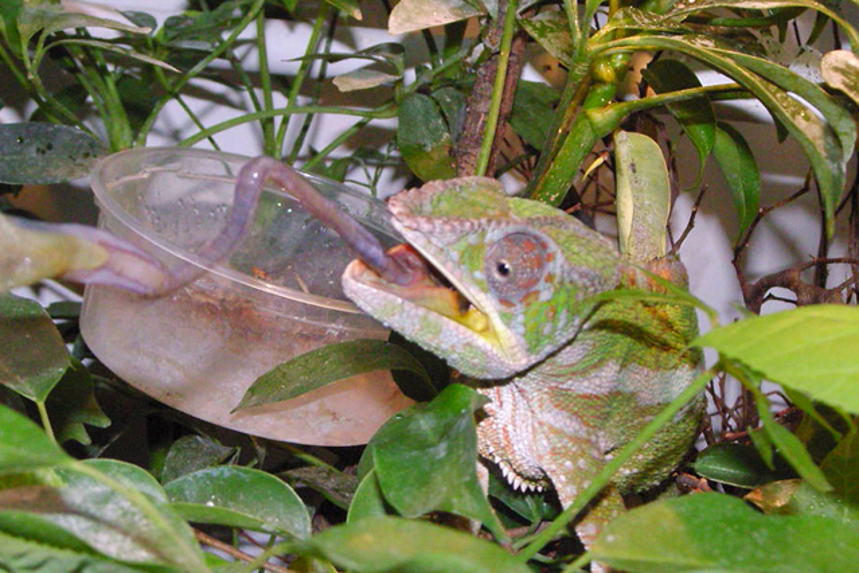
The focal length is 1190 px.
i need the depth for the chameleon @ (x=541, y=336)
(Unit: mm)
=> Roughly 332 millimetres from the viewpoint.
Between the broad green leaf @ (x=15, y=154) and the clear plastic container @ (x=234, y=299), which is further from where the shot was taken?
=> The broad green leaf sits farther back.
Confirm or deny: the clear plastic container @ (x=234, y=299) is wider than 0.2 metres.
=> no
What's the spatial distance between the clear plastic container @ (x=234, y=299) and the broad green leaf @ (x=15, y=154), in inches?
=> They're about 5.0 inches apart.
